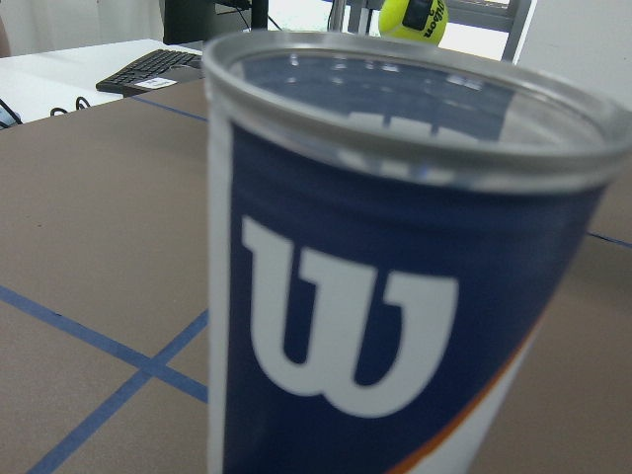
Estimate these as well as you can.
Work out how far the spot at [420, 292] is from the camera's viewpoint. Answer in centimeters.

Estimated at 6.6 centimeters.

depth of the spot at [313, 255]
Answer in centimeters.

That's 6.7 centimeters.

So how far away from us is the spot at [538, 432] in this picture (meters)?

Roughly 0.278 meters.

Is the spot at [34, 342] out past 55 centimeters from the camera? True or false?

false

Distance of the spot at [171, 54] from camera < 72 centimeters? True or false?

false

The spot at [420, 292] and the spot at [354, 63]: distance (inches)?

Roughly 2.7 inches.

